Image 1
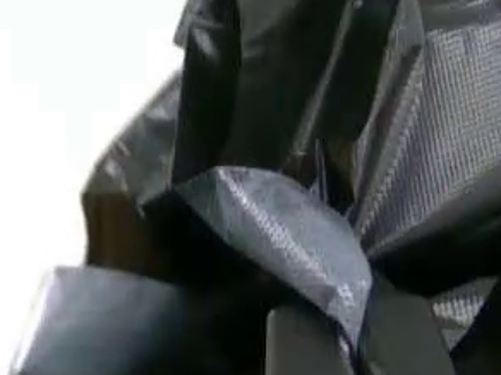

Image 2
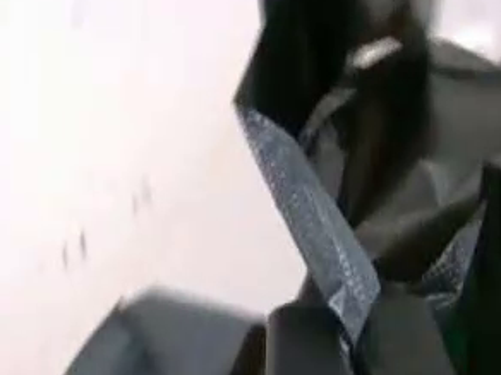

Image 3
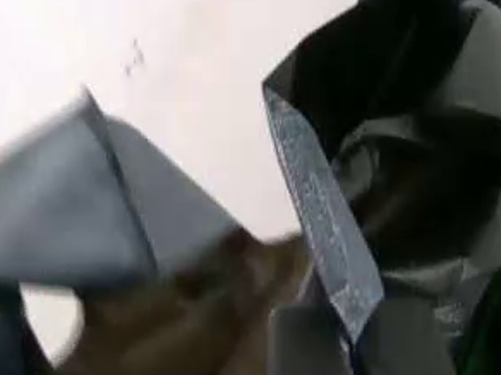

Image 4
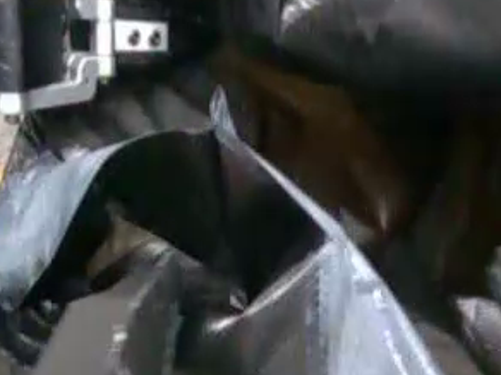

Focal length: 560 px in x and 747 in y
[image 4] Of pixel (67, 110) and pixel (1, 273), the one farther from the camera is pixel (67, 110).
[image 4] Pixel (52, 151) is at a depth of 22.7 cm.
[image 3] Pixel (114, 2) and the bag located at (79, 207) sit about 42.6 cm from each other.
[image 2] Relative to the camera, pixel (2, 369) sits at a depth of 72.4 cm.
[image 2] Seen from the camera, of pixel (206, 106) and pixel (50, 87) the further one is pixel (50, 87).
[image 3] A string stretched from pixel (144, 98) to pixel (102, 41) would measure 6.7 cm.
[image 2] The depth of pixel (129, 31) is 61.7 cm.
